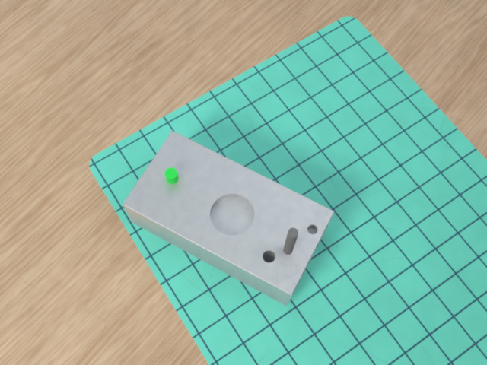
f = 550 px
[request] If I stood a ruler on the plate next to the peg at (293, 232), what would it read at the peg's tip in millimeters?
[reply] 54 mm
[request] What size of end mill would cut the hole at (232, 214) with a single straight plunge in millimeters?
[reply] 43 mm
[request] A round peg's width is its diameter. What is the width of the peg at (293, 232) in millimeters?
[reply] 9 mm
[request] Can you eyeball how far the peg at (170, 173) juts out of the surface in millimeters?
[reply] 13 mm
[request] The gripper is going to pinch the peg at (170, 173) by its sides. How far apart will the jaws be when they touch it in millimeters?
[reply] 12 mm
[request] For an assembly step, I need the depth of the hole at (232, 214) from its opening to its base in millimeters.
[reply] 9 mm
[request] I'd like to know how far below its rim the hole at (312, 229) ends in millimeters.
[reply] 11 mm
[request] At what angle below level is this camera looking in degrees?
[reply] 67 degrees
